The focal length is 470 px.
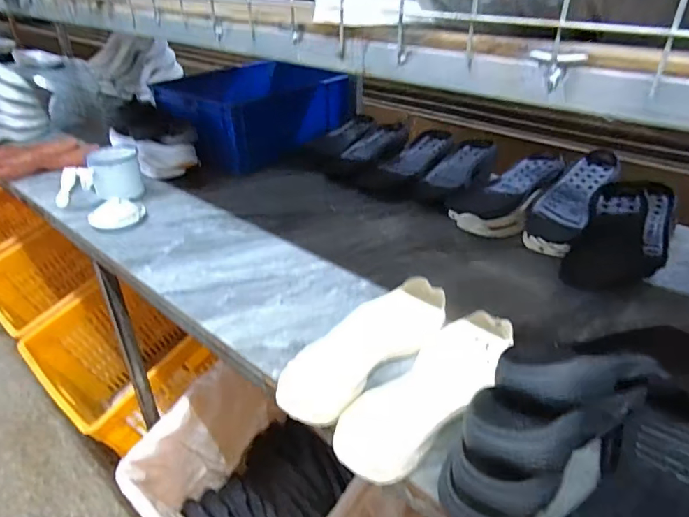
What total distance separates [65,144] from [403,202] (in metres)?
0.957

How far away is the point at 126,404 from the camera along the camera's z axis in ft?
3.997

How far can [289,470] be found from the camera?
123.5 cm

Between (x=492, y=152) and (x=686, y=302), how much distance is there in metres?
0.523

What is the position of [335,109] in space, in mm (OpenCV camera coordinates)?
(-24, -408, 1286)

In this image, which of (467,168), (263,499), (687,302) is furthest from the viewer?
(263,499)

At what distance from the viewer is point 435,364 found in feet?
1.976

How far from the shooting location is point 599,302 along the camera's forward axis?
72.9 cm

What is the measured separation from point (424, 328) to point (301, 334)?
17.2 cm

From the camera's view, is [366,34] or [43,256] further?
[43,256]

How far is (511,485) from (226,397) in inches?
35.71

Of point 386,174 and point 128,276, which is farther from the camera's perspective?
point 386,174

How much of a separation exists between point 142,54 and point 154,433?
135.8cm

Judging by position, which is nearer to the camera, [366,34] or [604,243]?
[366,34]

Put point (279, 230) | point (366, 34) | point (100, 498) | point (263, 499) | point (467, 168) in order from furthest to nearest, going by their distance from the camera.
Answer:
point (100, 498) → point (263, 499) → point (467, 168) → point (279, 230) → point (366, 34)

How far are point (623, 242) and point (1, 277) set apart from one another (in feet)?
6.329

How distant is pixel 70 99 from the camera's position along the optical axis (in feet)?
7.820

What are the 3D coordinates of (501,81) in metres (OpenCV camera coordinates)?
(0.124, -0.140, 0.373)

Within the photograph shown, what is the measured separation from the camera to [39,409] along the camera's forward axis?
1694mm

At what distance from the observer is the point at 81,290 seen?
4.665 ft

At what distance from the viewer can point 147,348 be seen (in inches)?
70.61

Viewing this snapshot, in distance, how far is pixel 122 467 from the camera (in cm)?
102.7

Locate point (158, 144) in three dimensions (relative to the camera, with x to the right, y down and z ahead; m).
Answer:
(-0.416, -0.254, 1.051)
